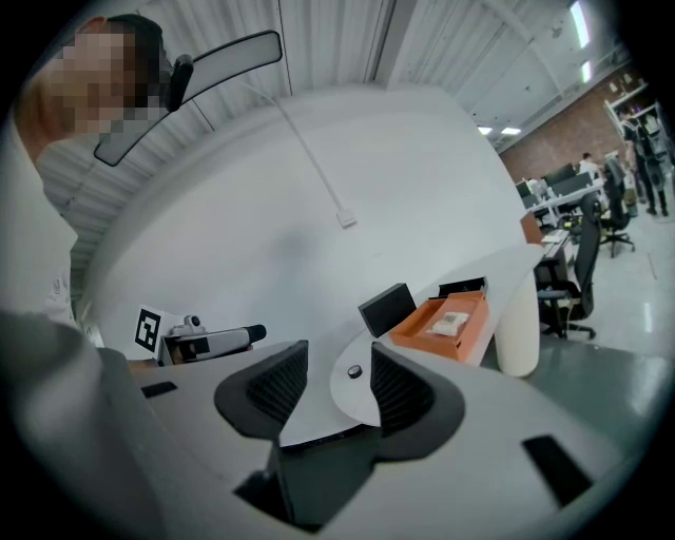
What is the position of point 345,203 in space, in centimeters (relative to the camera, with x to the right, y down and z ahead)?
(2.9, -38.4, 89.2)

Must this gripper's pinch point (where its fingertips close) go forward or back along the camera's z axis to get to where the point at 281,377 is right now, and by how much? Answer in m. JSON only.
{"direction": "back", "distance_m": 0.041}

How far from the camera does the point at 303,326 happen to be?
84.3 centimetres

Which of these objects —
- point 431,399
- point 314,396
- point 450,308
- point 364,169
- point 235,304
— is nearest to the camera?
point 431,399

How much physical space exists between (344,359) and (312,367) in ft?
1.131

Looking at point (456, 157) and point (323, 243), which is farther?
point (456, 157)

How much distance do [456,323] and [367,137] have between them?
122.1 cm

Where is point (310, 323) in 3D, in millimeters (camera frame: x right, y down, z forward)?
(-166, 304, 847)

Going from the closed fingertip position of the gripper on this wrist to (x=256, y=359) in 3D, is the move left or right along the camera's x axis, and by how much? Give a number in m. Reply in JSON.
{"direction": "left", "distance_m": 0.031}

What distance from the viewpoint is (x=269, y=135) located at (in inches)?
34.51

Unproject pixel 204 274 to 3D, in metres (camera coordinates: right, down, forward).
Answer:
(-0.841, 0.038, 0.805)

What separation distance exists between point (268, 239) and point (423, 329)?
85.2 cm

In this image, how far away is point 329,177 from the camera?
89.2 cm

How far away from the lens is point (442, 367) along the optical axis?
6.4cm

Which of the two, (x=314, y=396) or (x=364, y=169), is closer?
(x=314, y=396)

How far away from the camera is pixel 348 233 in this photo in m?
0.886

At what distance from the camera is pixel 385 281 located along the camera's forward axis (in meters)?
0.890

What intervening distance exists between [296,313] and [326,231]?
19.17 inches

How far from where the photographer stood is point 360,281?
0.879 metres

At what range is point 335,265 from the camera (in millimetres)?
872

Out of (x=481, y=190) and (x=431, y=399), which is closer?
(x=431, y=399)

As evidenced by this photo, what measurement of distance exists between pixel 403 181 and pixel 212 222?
125.4 centimetres

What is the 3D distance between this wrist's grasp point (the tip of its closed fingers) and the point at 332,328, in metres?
0.801

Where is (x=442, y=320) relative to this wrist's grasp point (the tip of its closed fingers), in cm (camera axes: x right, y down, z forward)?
(28.7, 8.9, 27.6)

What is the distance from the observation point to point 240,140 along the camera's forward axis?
0.859m

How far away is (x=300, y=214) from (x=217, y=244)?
0.540m

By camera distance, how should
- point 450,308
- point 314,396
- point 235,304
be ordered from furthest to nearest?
point 235,304 > point 314,396 > point 450,308
